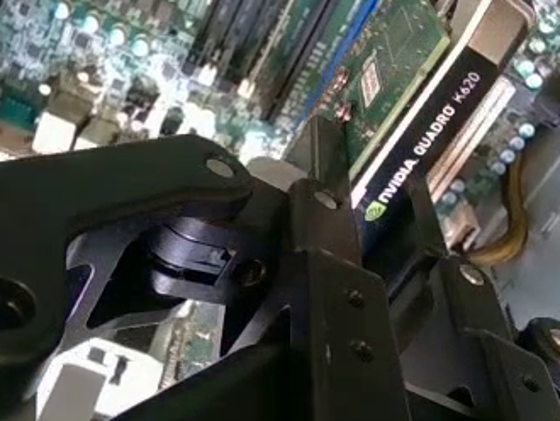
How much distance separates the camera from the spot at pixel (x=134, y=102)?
The camera is 36.8 centimeters from the spot at pixel (x=134, y=102).
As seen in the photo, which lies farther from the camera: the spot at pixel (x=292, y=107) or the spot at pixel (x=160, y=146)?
The spot at pixel (x=292, y=107), by depth.
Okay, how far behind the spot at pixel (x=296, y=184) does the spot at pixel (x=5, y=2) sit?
22.1 centimeters farther.
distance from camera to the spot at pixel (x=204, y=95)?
Its depth is about 36.4 centimeters.
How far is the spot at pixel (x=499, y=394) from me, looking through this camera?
Its depth is about 8.7 centimeters.
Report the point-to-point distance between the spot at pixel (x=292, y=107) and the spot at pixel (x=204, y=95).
4.8 centimeters
